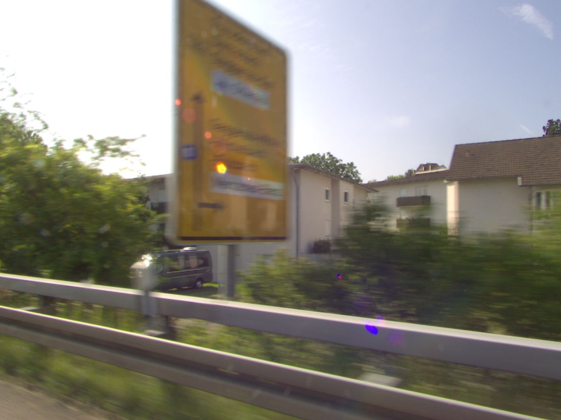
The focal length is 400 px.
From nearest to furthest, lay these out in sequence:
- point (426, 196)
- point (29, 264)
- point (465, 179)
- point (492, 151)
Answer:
point (29, 264) → point (465, 179) → point (492, 151) → point (426, 196)

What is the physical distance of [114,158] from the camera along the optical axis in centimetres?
860

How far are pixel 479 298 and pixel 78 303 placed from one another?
4.15m

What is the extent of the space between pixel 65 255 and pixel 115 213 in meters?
1.33

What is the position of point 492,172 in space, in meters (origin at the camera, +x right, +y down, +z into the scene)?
(13.22, -2.24, 24.98)

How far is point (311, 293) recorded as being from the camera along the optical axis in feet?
17.2

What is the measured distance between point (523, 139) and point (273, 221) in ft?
93.8

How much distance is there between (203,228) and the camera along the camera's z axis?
5027 millimetres

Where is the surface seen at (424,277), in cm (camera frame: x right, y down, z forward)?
(163, 74, 451)

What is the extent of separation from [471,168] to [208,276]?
18.8 meters

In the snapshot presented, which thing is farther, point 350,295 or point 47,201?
point 47,201

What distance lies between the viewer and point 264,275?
30.5 m

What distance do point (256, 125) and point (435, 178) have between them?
159 feet

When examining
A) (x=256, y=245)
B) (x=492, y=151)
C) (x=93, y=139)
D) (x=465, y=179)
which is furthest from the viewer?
(x=492, y=151)

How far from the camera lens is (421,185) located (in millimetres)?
51772

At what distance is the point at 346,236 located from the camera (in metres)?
5.20

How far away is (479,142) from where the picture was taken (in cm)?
2978

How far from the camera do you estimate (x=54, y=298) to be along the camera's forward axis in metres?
4.35

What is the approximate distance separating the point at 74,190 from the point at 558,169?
2542 cm

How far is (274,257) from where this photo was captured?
30051mm

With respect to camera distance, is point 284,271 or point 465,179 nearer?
point 465,179

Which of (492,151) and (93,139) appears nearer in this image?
(93,139)

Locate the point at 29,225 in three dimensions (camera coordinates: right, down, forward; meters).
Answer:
(-4.62, 0.28, 7.54)
